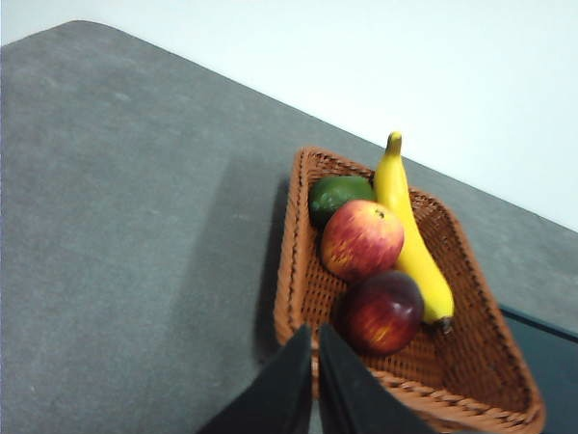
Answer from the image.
[request] If I nudge the banana horizontally to increase its separation from the gripper, does it move right or left?
[reply] right
[request] Could the gripper sweep through the whole left half of the photo and hit the banana?
[reply] no
